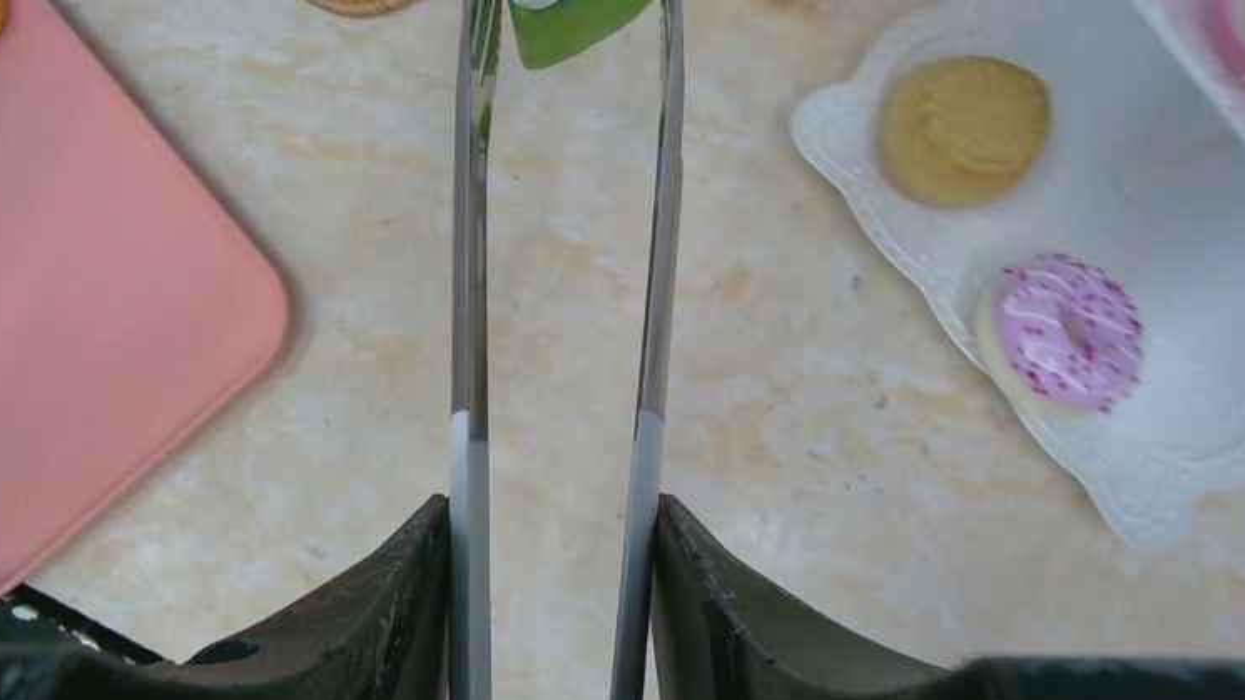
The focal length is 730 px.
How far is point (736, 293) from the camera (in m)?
0.336
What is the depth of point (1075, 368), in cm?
28.2
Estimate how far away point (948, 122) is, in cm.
29.5
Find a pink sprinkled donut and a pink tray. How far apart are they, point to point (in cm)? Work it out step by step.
Pink sprinkled donut: pixel (1056, 313), depth ~ 28.5 cm
Pink tray: pixel (96, 296), depth ~ 34.1 cm
Gap across the image ~ 42.0 cm
Depth gap = 34.1 - 28.5 = 5.6 cm
Distance = sqrt(gap across the image**2 + depth gap**2) = sqrt(42.0**2 + 5.6**2) = 42.4 cm
